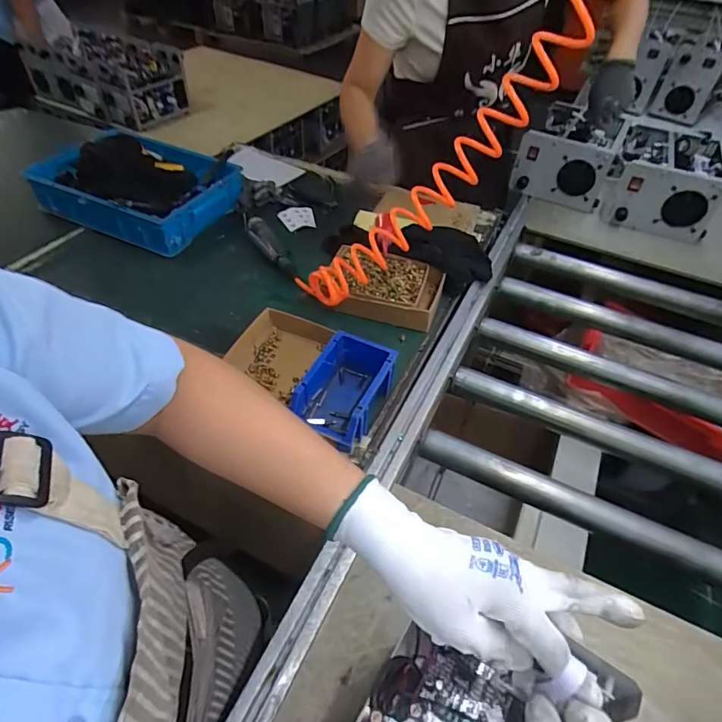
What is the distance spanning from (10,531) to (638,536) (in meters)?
0.69

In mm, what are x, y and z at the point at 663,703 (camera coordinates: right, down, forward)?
(311, 352, 477)

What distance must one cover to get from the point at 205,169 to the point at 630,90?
3.734 ft

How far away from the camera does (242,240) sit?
3.314ft

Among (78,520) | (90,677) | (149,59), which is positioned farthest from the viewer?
(149,59)

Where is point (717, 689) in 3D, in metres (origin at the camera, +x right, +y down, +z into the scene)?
(0.370, 0.340, 0.482)

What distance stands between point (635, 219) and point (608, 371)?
1.788ft

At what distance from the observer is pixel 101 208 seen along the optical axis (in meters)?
0.96

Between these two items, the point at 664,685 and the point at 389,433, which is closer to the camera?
the point at 664,685

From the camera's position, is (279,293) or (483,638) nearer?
(483,638)

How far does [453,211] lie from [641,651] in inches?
36.39

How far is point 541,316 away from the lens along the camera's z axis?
104.5cm

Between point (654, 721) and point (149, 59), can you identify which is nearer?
point (654, 721)

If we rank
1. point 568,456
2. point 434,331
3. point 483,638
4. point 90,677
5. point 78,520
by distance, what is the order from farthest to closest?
point 568,456, point 434,331, point 483,638, point 78,520, point 90,677

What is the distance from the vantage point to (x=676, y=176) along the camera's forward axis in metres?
1.10

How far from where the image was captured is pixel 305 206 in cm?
113.0

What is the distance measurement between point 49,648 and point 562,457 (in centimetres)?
93.3

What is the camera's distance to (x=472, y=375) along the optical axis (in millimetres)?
821

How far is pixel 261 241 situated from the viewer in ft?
3.17

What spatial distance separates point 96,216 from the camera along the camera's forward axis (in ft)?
3.24

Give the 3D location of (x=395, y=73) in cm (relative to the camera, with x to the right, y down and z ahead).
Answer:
(8.9, -74.1, 119.8)

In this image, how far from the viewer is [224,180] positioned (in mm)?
1058

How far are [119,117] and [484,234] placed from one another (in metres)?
1.73
